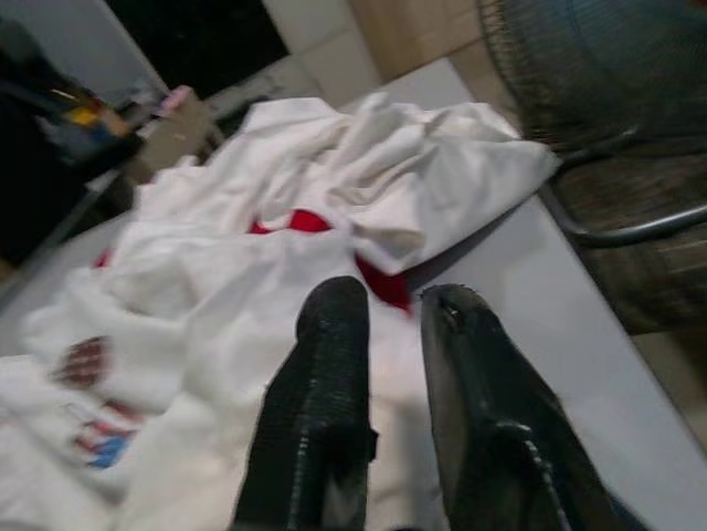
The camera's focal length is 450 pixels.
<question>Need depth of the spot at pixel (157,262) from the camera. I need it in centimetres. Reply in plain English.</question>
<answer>From the lens, the spot at pixel (157,262) is about 25.9 cm away.</answer>
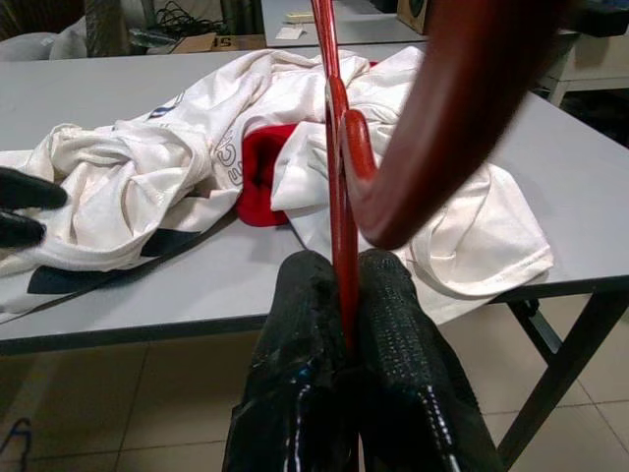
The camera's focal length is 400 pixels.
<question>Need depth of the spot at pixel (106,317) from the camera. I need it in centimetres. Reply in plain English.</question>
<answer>From the lens, the spot at pixel (106,317) is about 25.9 cm away.</answer>
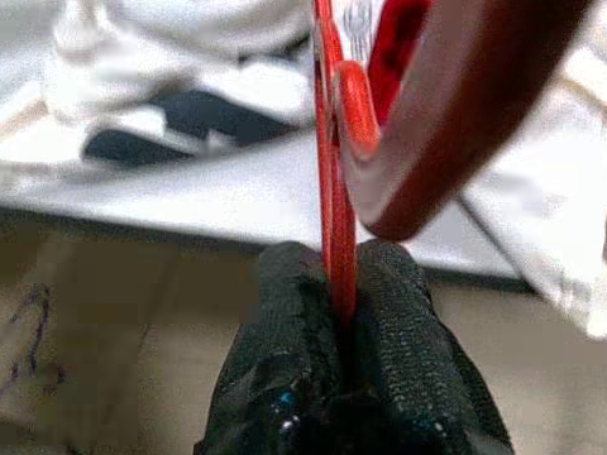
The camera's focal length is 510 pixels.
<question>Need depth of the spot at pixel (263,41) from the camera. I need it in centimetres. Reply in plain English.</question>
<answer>From the lens, the spot at pixel (263,41) is about 27.8 cm away.</answer>
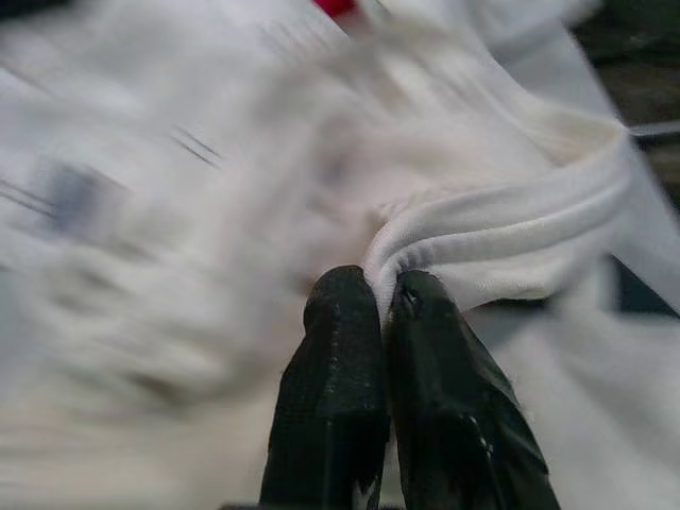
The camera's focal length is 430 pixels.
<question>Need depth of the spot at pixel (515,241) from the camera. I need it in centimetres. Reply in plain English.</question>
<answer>From the lens, the spot at pixel (515,241) is about 10.8 cm away.</answer>
